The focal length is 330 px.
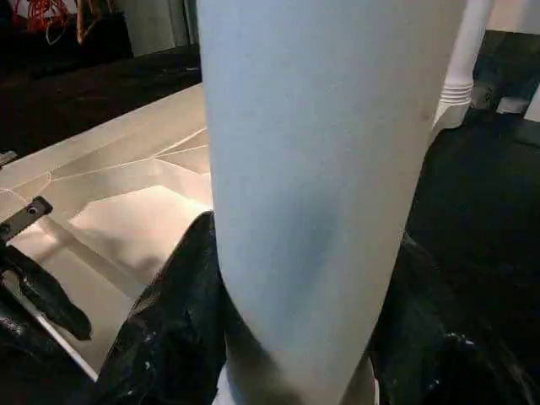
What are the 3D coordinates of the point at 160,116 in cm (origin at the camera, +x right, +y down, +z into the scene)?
(-14.3, -11.7, 43.7)

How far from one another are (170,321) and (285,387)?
0.115 feet

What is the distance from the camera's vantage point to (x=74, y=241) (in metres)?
0.283

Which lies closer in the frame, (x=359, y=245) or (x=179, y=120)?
(x=359, y=245)

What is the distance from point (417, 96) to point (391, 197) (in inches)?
0.68

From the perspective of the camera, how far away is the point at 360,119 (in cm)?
5.0

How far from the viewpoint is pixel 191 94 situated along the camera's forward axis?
47.9 cm

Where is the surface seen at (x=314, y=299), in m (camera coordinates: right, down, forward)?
(0.009, 0.018, 0.064)

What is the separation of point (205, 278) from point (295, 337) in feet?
0.074

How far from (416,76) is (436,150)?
38.9cm

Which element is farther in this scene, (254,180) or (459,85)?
(459,85)

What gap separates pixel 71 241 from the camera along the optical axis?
0.284 m

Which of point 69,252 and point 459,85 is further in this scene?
point 459,85

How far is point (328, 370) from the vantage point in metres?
0.073

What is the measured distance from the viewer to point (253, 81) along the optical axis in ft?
0.164

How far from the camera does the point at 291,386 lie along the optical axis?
7.4 centimetres

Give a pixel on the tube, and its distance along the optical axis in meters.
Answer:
(321, 170), 0.053 meters

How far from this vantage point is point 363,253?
0.061m
